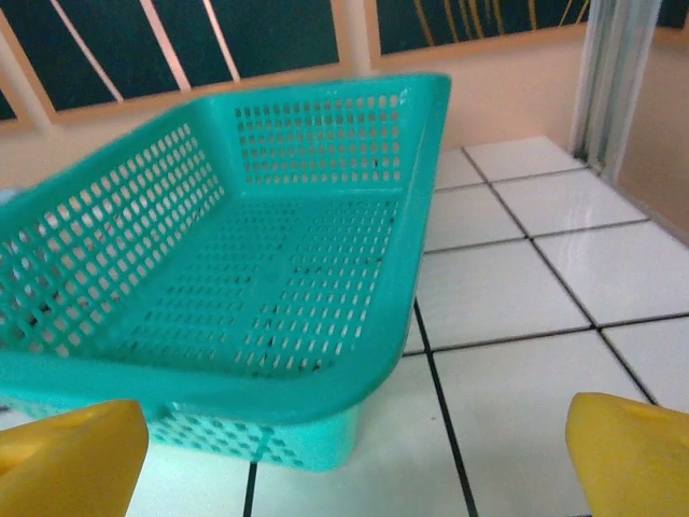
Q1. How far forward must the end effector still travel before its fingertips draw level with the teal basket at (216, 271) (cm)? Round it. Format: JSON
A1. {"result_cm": 24}

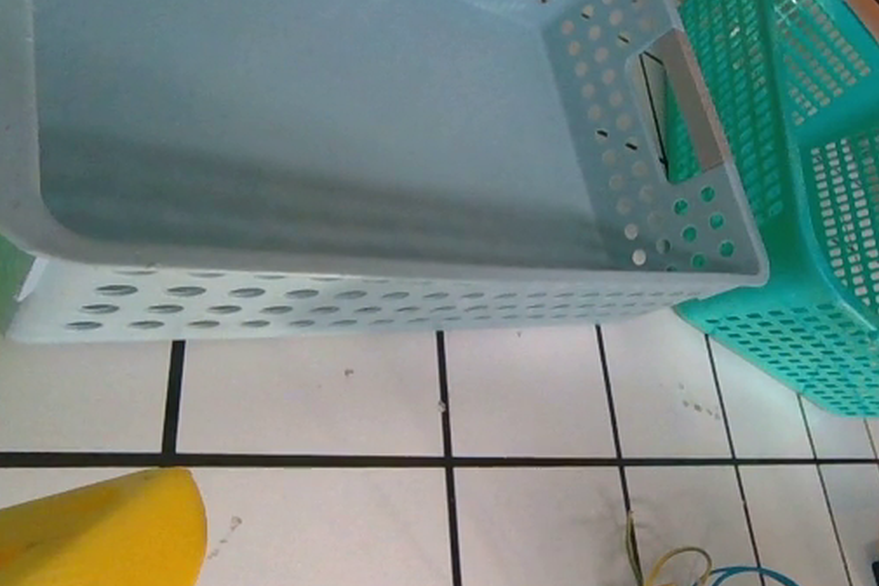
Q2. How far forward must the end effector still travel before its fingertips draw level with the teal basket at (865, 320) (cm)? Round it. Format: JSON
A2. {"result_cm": 20}

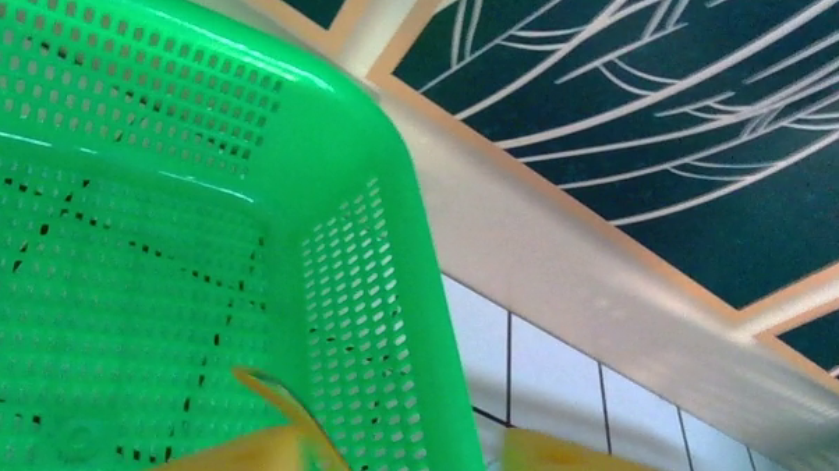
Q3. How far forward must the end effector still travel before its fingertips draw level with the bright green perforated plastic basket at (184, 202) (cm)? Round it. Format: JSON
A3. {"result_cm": 23}

